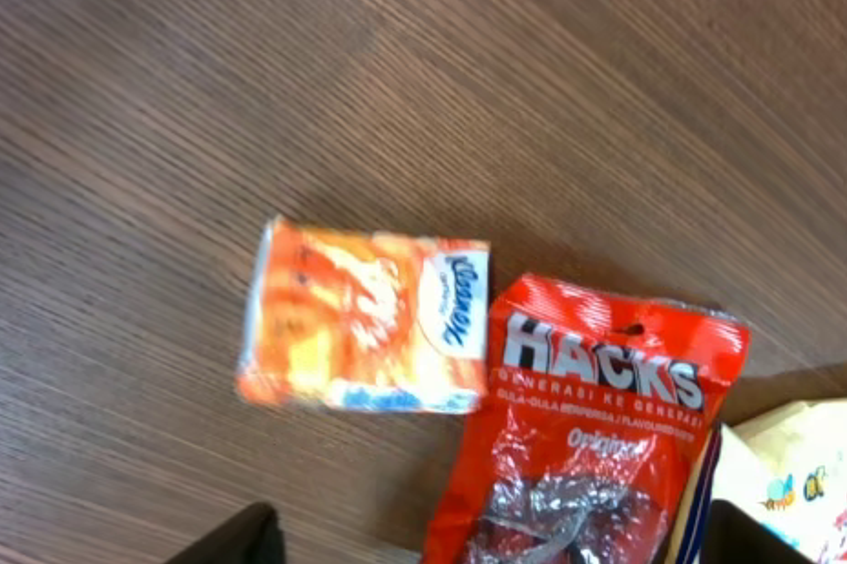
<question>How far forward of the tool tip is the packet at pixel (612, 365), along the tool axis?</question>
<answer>4.6 inches.</answer>
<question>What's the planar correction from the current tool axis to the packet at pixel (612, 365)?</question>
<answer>Right by 1.7 inches, down by 1.5 inches.</answer>
